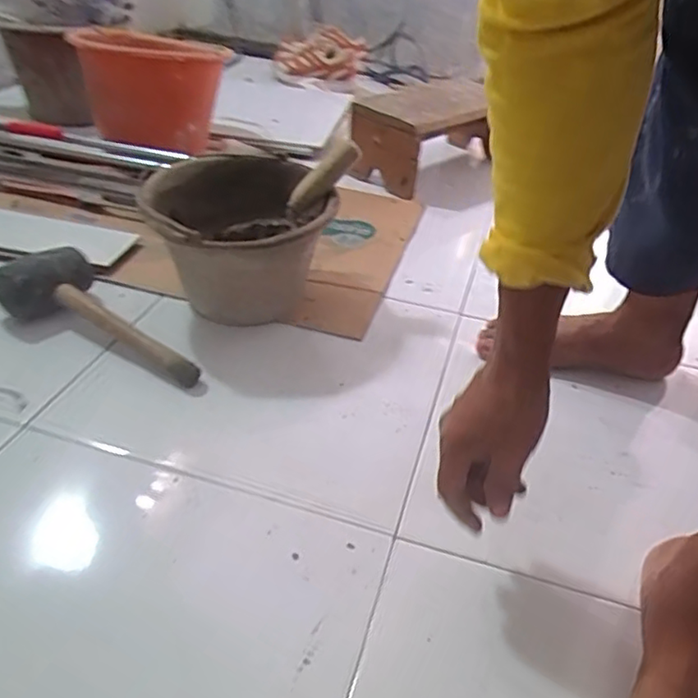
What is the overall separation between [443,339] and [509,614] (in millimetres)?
392

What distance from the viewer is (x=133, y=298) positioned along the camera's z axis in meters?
0.88

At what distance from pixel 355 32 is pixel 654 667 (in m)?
2.04

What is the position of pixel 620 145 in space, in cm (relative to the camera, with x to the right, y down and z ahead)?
(17.8, -13.3, 40.9)

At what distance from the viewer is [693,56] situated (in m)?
0.52

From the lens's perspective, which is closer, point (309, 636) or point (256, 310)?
point (309, 636)

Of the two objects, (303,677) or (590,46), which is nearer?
(590,46)

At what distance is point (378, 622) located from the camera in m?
0.52

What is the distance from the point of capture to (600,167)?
409 millimetres

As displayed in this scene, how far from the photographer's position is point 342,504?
2.049 feet

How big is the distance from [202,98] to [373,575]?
2.948 ft

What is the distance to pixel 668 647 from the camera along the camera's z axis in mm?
461

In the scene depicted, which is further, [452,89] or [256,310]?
[452,89]

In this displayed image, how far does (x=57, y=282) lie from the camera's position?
789mm

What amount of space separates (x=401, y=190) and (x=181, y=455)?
733mm

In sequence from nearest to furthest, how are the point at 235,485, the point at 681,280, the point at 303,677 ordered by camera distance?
the point at 303,677, the point at 235,485, the point at 681,280

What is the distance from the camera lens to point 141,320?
32.58 inches

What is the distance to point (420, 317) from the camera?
885 mm

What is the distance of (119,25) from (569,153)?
1.25 meters

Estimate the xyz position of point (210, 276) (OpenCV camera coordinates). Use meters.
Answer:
(-0.165, -0.087, 0.754)

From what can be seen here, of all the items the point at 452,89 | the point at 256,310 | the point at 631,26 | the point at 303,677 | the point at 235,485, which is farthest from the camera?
the point at 452,89

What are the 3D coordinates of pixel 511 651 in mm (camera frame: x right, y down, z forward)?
(132, 246, 509)

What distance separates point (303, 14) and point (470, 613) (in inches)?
78.54
